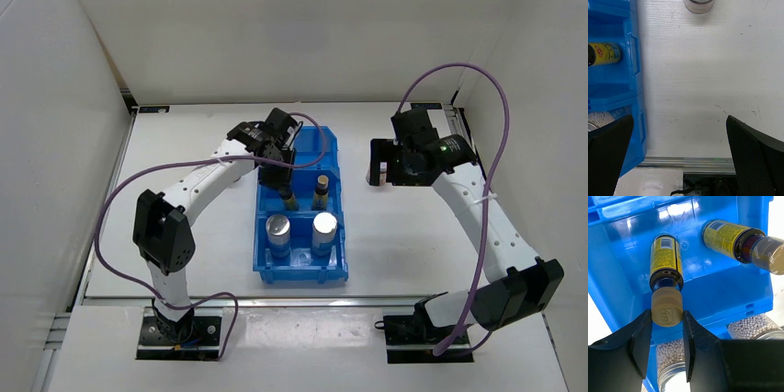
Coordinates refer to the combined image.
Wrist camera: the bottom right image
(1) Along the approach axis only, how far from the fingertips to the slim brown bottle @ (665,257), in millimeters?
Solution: 72 mm from the fingertips.
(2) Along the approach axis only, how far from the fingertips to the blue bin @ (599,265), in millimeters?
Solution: 57 mm from the fingertips.
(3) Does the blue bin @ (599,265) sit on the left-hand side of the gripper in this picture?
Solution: yes
